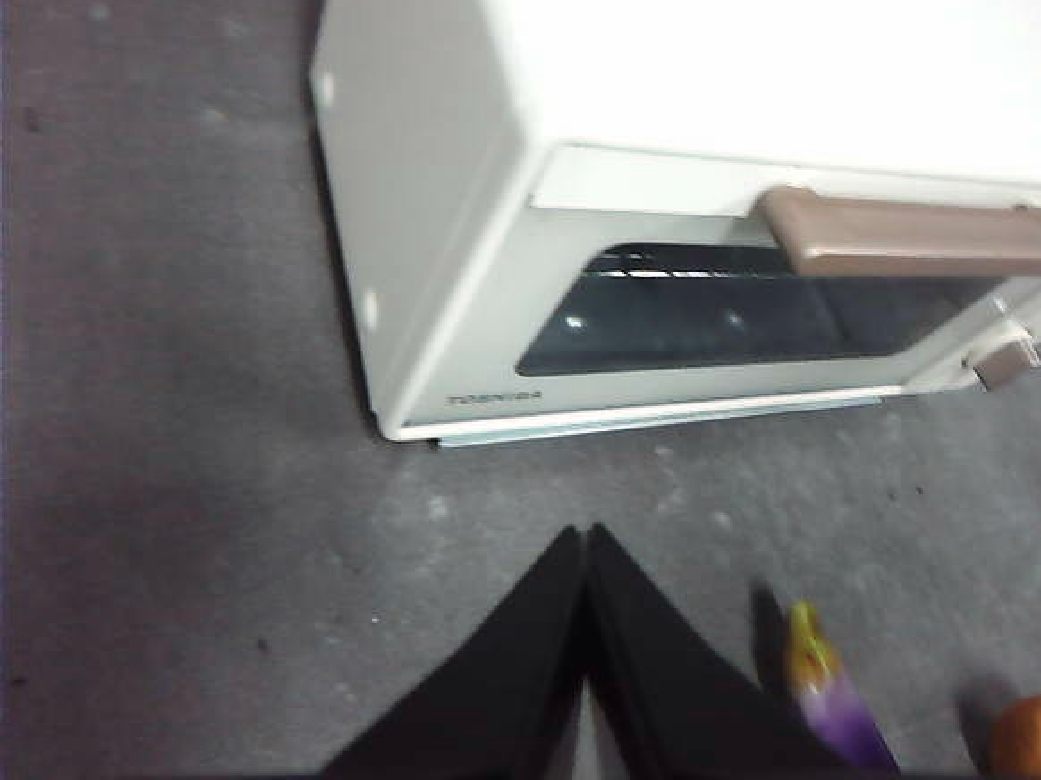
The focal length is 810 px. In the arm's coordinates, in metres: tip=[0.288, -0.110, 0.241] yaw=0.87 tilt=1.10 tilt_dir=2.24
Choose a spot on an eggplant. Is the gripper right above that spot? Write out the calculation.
Eggplant: at (832, 700)
Spot straight below the gripper: below the image
Offset right in the image: about 0.194 m
Offset up in the image: about 0.057 m
Image right, in the arm's axes = (cos(yaw), sin(yaw)) = (cos(0.87), sin(0.87)) = (0.645, 0.764)
Image up, in the arm's axes = (-sin(yaw), cos(yaw)) = (-0.764, 0.645)
Move = offset right * image right + offset up * image up = 0.194 * (0.645, 0.764) + 0.057 * (-0.764, 0.645) = (0.082, 0.185) m
Target = tip + move = (0.288, -0.110) + (0.082, 0.185) = (0.370, 0.075) m
Length of the move = sqrt(0.082^2 + 0.185^2) = 0.202 m
Lined up (within 0.02 m)? 0.202 >= 0.02, so no
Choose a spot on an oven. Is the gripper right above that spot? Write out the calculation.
Oven: at (714, 120)
Spot straight below the gripper: below the image
Offset right in the image: about 0.038 m
Offset up in the image: about 0.134 m
Image right, in the arm's axes = (cos(yaw), sin(yaw)) = (cos(0.87), sin(0.87)) = (0.645, 0.764)
Image up, in the arm's axes = (-sin(yaw), cos(yaw)) = (-0.764, 0.645)
Move = offset right * image right + offset up * image up = 0.038 * (0.645, 0.764) + 0.134 * (-0.764, 0.645) = (-0.078, 0.115) m
Target = tip + move = (0.288, -0.110) + (-0.078, 0.115) = (0.210, 0.005) m
Length of the move = sqrt((-0.078)^2 + 0.115^2) = 0.139 m
Lined up (within 0.02 m)? 0.139 >= 0.02, so no
